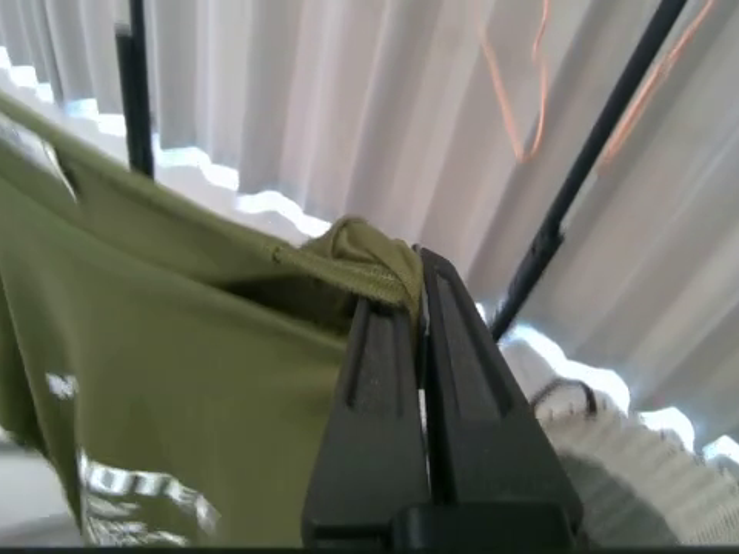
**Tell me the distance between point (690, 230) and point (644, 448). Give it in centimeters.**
I get 58.3 centimeters.

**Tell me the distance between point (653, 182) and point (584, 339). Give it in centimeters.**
I get 50.1 centimeters.

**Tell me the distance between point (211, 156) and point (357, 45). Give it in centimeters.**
I get 79.6 centimeters.

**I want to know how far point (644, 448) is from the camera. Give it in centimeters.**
83.3 centimeters, roughly.

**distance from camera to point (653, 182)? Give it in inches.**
Roughly 45.0 inches from the viewpoint.

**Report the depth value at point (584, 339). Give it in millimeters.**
Its depth is about 1447 millimeters.

